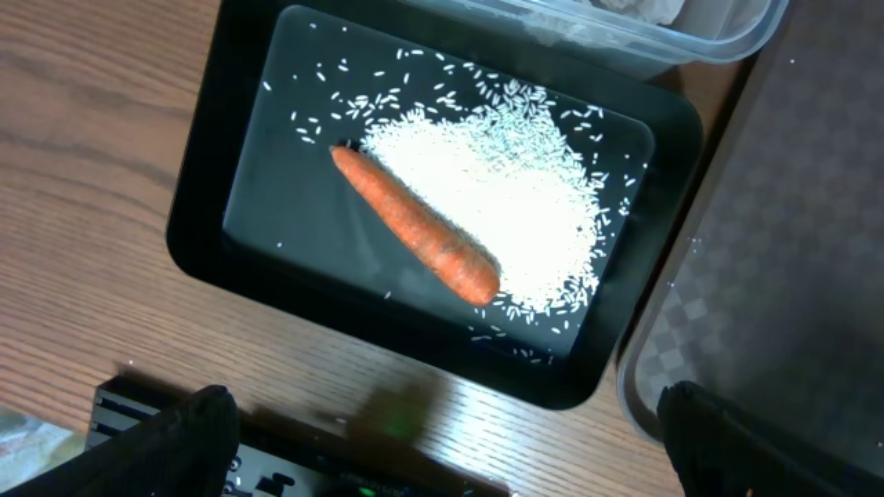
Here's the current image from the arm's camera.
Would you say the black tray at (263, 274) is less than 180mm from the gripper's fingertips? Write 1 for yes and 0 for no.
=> 0
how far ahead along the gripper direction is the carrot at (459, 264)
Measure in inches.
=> 6.5in.
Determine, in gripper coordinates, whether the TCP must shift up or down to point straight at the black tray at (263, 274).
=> Down.
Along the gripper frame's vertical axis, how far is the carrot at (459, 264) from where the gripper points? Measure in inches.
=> Down by 2.1in.
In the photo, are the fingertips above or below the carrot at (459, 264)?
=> Below.
